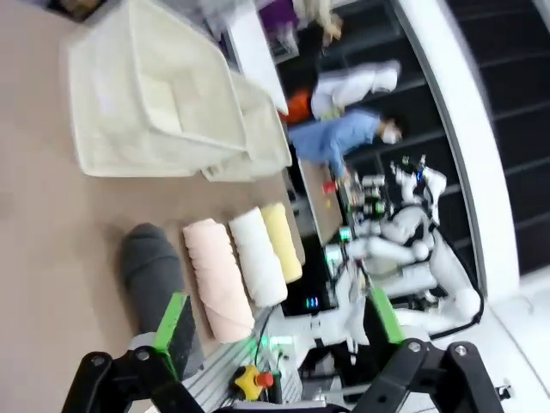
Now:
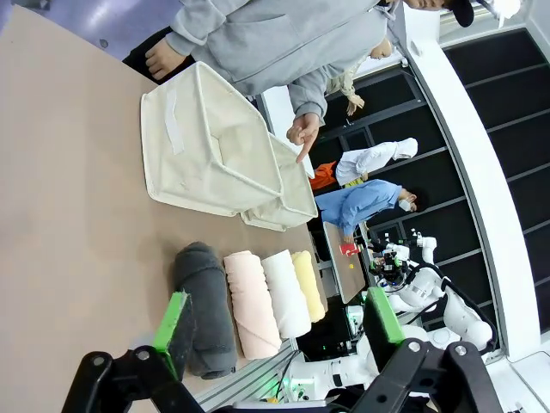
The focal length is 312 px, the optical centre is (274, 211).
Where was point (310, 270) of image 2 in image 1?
[284, 224]
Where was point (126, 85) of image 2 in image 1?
[50, 38]
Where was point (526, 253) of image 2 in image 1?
[507, 194]
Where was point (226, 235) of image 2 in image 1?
[185, 199]
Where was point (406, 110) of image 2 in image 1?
[384, 42]
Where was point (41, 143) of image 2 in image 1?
out of view
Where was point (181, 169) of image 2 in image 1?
[115, 137]
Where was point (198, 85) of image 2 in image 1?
[130, 26]
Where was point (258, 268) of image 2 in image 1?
[223, 239]
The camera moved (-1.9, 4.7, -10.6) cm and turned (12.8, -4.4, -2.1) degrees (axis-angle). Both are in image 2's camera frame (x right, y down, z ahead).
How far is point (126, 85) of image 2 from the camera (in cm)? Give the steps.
Same point in image 1: (50, 38)
Lens distortion: too large to triangulate
Estimated depth ~ 49.6 cm
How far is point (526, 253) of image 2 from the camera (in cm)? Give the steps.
Same point in image 1: (507, 194)
Lens distortion: too large to triangulate
Estimated depth ~ 295.2 cm
